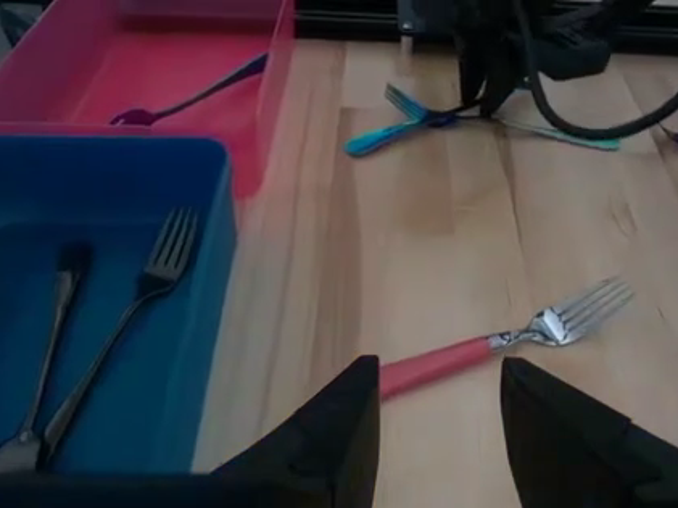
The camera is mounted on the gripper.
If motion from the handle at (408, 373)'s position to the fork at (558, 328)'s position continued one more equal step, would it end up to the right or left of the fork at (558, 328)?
Right.

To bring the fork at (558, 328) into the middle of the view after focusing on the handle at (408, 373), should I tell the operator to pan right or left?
Right.

